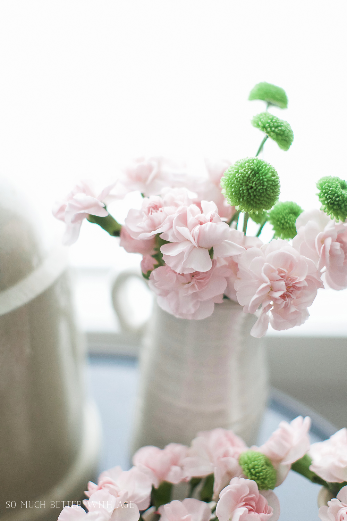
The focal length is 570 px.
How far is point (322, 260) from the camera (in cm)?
30.0
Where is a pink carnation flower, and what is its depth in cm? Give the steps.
Pixel: (277, 286)
Edge pixels: (272, 240), (281, 330)
Size in pixels = √((281 - 272)² + (330 - 240)²) = 90 px
Real size ≈ 4.6 cm
Depth = focal length · real size / size in pixels = 570 · 4.6 / 90 = 29.1 cm
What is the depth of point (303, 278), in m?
0.291
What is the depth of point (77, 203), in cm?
31.8
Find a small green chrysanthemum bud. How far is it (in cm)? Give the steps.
Pixel: (251, 185)
Edge pixels: (222, 176), (279, 194)
Size in pixels = √((279 - 222)² + (194 - 176)²) = 60 px
Real size ≈ 3.1 cm
Depth = focal length · real size / size in pixels = 570 · 3.1 / 60 = 29.4 cm
